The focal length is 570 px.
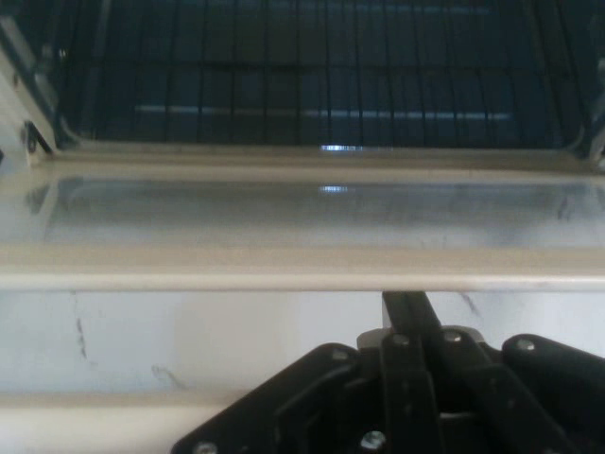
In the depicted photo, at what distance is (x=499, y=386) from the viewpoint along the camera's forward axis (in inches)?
4.30

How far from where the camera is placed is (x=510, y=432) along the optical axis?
9.7 cm

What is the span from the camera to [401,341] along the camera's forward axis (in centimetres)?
13.2

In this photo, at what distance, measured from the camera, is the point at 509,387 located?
109mm

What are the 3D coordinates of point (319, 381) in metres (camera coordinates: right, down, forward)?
(0.003, 0.033, 0.121)

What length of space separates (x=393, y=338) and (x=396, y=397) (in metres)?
0.028

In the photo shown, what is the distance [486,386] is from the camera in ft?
0.360

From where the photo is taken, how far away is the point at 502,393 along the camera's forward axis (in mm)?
107

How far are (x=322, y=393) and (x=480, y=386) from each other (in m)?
0.033

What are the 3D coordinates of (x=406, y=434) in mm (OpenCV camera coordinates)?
(18, 36, 98)

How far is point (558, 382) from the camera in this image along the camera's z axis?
0.126 m

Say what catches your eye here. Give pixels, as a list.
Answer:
- dark wire rack (302, 85)

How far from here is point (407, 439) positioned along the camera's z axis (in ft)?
0.318
